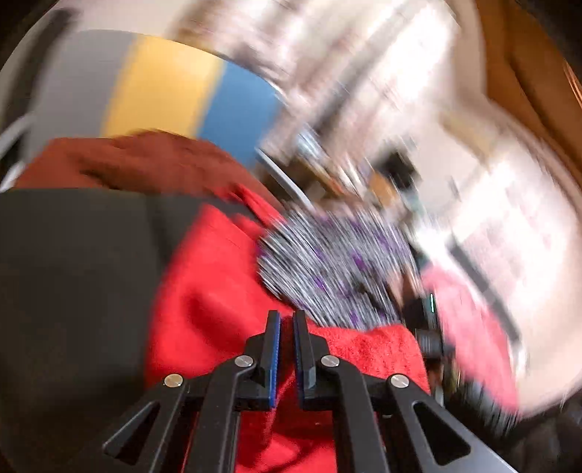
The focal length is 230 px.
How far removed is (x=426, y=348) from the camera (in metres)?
0.170

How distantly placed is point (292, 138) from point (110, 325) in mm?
1287

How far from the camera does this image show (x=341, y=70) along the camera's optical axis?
1.031 metres

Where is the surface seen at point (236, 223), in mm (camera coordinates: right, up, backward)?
(-105, 25, -433)

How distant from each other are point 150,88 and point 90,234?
72.7cm

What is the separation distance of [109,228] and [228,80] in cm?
83.7

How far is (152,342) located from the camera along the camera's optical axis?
6.99 inches

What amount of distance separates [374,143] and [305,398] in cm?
185.0

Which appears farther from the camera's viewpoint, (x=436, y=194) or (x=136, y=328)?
(x=436, y=194)

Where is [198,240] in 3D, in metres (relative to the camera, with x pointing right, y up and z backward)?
(-0.139, -0.005, -0.323)

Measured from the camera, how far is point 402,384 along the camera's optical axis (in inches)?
2.23

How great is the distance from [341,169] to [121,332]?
5.529 feet

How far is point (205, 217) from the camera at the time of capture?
0.376 m

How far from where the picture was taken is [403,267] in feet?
1.501

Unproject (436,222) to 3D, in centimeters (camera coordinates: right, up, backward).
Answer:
(190.1, 21.5, -255.9)

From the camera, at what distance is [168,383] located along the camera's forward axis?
2.24 inches

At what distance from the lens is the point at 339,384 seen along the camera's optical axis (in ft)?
0.202

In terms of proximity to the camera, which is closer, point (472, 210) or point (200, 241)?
point (200, 241)

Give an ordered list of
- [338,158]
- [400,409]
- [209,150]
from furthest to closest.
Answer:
1. [338,158]
2. [209,150]
3. [400,409]

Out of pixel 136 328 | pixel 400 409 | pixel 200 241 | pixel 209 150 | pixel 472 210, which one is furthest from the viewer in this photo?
pixel 472 210

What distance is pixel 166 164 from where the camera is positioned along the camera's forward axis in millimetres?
502

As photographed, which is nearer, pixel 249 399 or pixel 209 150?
pixel 249 399

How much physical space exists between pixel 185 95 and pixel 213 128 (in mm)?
200
